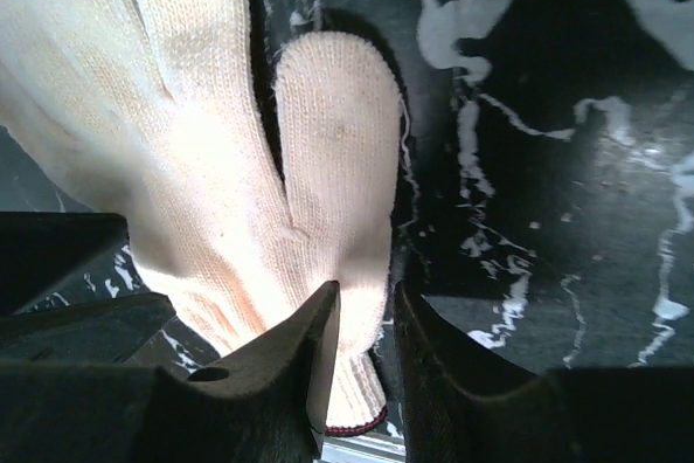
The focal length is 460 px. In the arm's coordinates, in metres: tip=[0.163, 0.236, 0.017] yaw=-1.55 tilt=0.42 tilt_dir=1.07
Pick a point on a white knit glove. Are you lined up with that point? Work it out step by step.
White knit glove: at (129, 97)
Going straight down, the gripper lands at: (369, 288)
Error right in the picture ≈ -0.075 m
Error up in the picture ≈ 0.056 m
Picture right, in the arm's axes = (cos(yaw), sin(yaw)) = (cos(-1.55), sin(-1.55)) = (0.021, -1.000)
Picture up, in the arm's axes = (-sin(yaw), cos(yaw)) = (1.000, 0.021)
Move = error right × picture right + error up × picture up = -0.075 × (0.021, -1.000) + 0.056 × (1.000, 0.021) = (0.054, 0.076) m
Target = tip + move = (0.163, 0.236) + (0.054, 0.076) = (0.217, 0.312) m
Distance to move = √(0.054² + 0.076²) = 0.093 m
Lined up (within 0.02 m)? 0.093 ≥ 0.02, so no
